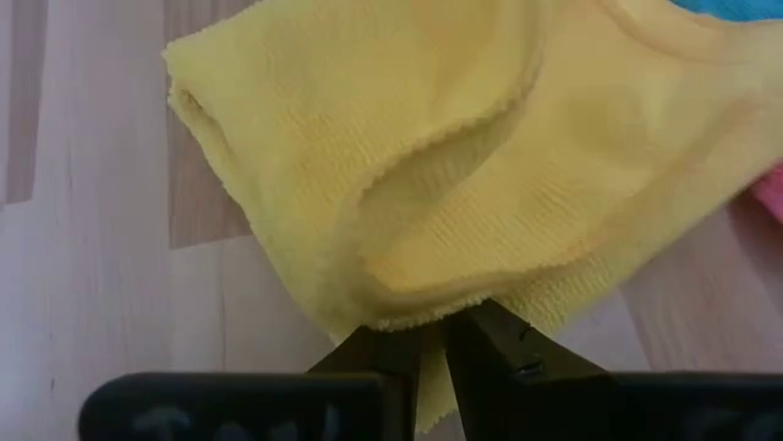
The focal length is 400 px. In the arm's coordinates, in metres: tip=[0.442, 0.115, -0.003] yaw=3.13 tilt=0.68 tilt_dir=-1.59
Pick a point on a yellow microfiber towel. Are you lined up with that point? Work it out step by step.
Yellow microfiber towel: at (469, 148)
Spot straight below the gripper: (427, 294)
Gap right in the picture ~ 0.012 m
Gap up in the picture ~ 0.039 m
Picture right, in the arm's axes = (cos(yaw), sin(yaw)) = (cos(3.13), sin(3.13)) = (-1.000, 0.012)
Picture up, in the arm's axes = (-sin(yaw), cos(yaw)) = (-0.012, -1.000)
Move = gap right * picture right + gap up * picture up = 0.012 * (-1.000, 0.012) + 0.039 * (-0.012, -1.000) = (-0.012, -0.039) m
Target = tip + move = (0.442, 0.115) + (-0.012, -0.039) = (0.430, 0.076) m
Length of the move = sqrt((-0.012)**2 + (-0.039)**2) = 0.041 m
Lined up (within 0.02 m)? 0.041 >= 0.02, so no
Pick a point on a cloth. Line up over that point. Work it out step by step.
Cloth: at (765, 188)
Spot straight below the gripper: (427, 294)
Gap right in the picture ~ 0.106 m
Gap up in the picture ~ 0.032 m
Picture right, in the arm's axes = (cos(yaw), sin(yaw)) = (cos(3.13), sin(3.13)) = (-1.000, 0.012)
Picture up, in the arm's axes = (-sin(yaw), cos(yaw)) = (-0.012, -1.000)
Move = gap right * picture right + gap up * picture up = 0.106 * (-1.000, 0.012) + 0.032 * (-0.012, -1.000) = (-0.106, -0.031) m
Target = tip + move = (0.442, 0.115) + (-0.106, -0.031) = (0.336, 0.084) m
Length of the move = sqrt((-0.106)**2 + (-0.031)**2) = 0.110 m
Lined up before the move (within 0.02 m)? 0.110 >= 0.02, so no
